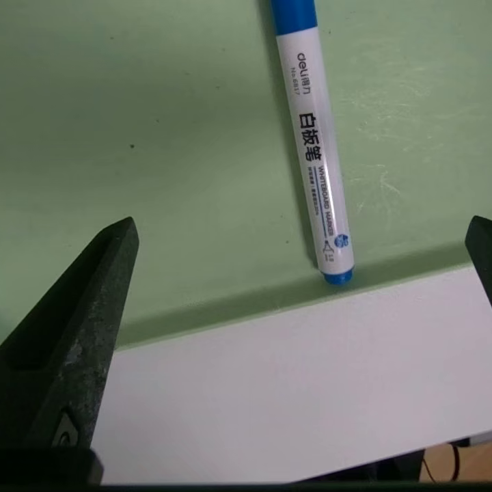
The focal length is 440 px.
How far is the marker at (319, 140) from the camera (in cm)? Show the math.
Actual size ≈ 1.5 cm
Opposite edges: (296, 144), (334, 138)
Size in pixels = √((334 - 296)² + (144 - 138)²) = 38 px
Depth = focal length · actual size / size in pixels = 440 · 1.5 / 38 = 17.4 cm
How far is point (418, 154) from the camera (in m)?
0.192
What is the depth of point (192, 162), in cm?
18.1
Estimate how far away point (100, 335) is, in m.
0.094
